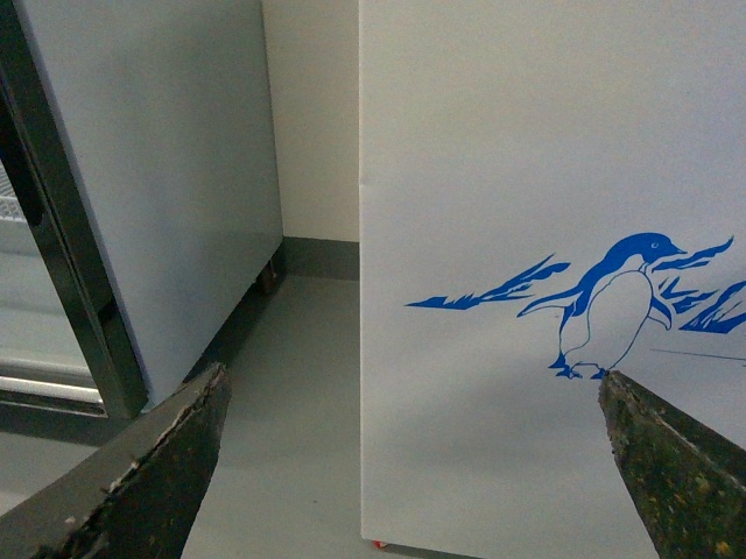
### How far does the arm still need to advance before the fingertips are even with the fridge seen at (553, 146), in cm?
It's 21.8 cm.

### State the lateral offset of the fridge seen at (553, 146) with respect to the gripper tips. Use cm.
I'd say 10.5 cm to the right.

